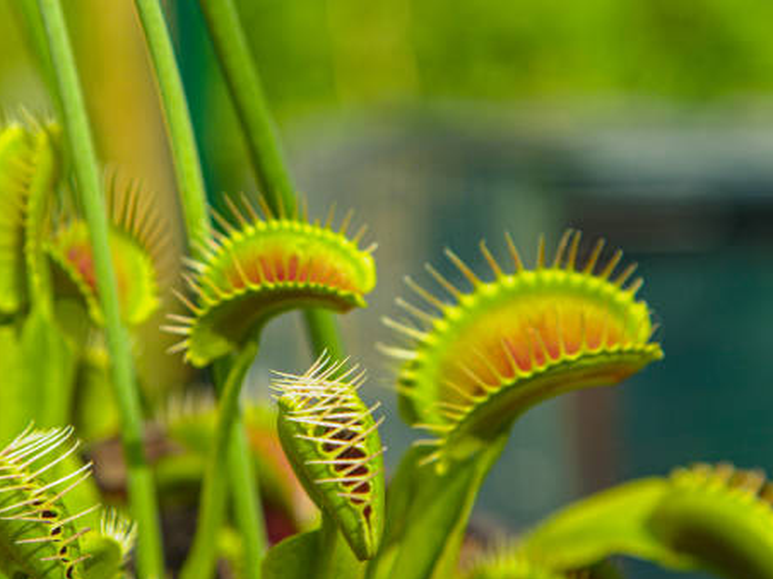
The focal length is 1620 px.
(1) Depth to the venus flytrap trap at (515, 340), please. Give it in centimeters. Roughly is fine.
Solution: 15cm.
